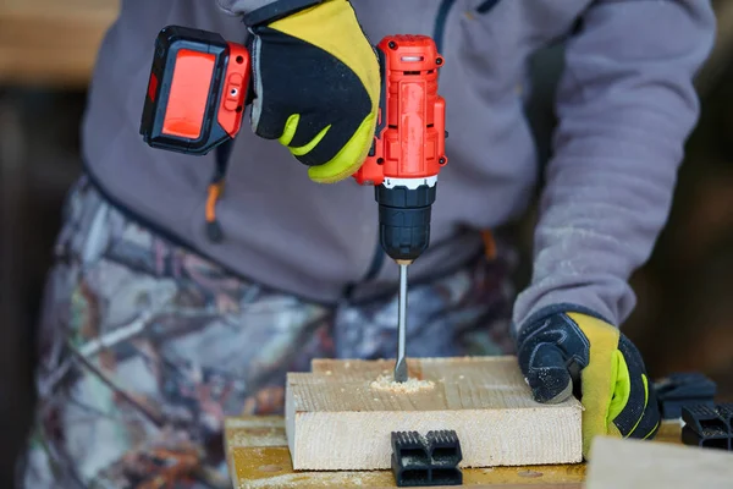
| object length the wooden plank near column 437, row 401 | 0.21 metres |
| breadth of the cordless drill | 0.21 metres |
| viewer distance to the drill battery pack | 1.14 metres |
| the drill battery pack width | 0.08 metres |
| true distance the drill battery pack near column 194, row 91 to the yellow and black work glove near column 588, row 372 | 0.35 metres |
